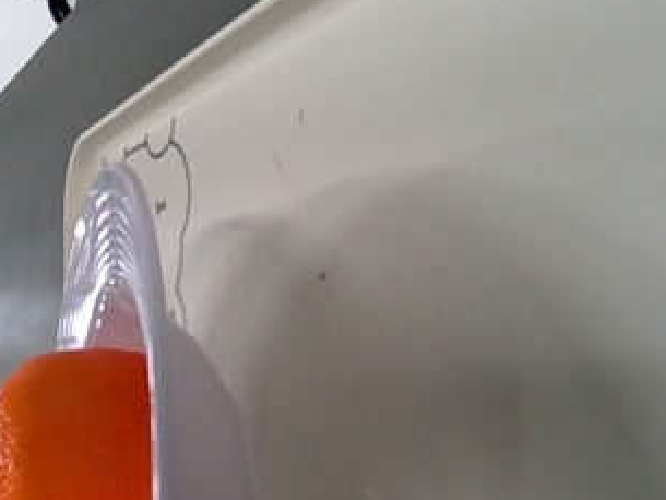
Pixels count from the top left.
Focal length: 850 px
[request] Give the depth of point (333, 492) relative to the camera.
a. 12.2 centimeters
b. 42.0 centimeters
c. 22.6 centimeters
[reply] c
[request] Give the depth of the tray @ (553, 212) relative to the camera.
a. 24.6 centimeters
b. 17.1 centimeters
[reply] b
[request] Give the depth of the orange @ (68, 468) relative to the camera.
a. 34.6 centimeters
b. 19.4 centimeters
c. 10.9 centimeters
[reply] b
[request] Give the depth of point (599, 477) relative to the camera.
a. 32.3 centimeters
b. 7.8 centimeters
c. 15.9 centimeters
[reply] c
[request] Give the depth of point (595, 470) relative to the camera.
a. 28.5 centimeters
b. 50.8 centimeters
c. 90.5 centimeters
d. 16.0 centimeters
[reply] d
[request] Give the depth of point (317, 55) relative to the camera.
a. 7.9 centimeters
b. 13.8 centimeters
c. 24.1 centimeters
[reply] c
